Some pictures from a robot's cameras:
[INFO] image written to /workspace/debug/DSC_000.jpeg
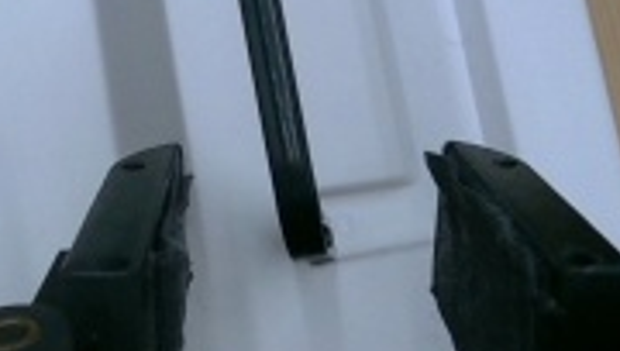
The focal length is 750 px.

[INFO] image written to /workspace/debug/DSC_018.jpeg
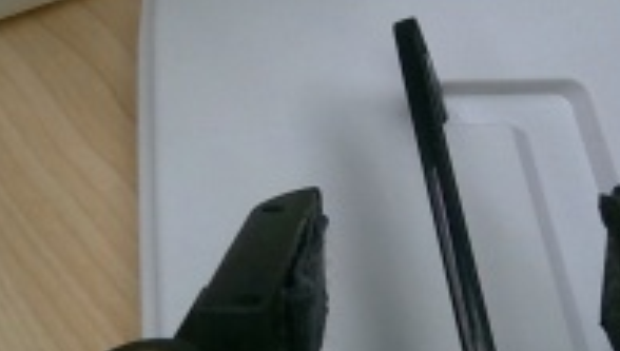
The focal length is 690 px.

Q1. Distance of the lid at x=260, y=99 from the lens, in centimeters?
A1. 21.3

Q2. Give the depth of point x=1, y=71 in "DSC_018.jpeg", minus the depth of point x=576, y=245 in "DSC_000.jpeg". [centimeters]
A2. 16.3

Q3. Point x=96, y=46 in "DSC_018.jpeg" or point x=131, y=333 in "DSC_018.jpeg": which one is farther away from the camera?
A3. point x=96, y=46 in "DSC_018.jpeg"

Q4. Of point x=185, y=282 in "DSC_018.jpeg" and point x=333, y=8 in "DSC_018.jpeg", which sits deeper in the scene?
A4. point x=333, y=8 in "DSC_018.jpeg"

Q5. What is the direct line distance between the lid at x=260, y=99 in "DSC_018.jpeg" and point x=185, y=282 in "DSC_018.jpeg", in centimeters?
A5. 6.1

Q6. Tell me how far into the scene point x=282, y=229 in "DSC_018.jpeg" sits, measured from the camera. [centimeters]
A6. 9.2

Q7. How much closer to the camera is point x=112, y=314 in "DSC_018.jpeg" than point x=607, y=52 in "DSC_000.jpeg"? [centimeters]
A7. 19.0

